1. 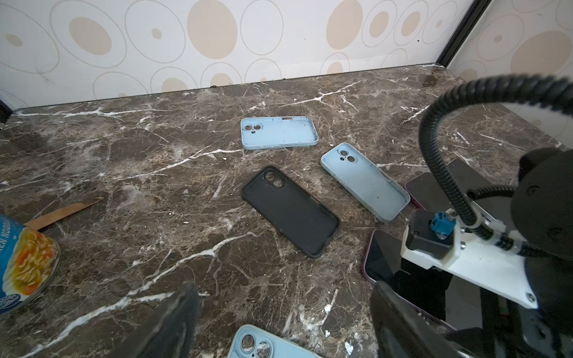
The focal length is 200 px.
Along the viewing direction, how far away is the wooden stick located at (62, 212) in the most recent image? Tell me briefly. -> Looks like 274 mm.
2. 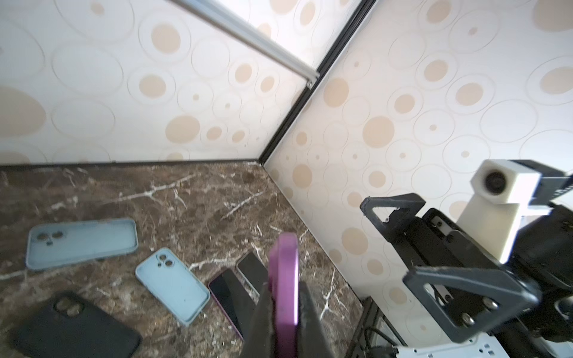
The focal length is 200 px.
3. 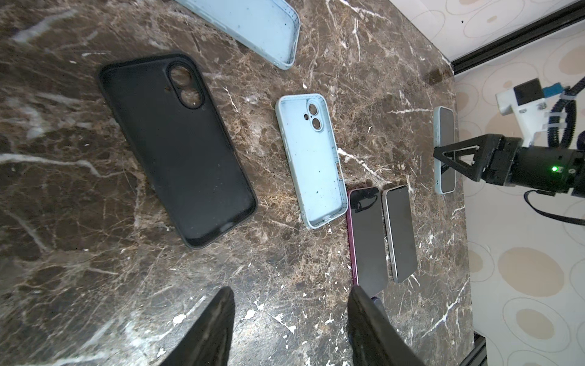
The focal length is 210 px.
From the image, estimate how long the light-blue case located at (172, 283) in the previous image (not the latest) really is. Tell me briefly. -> Best guess, 154 mm.
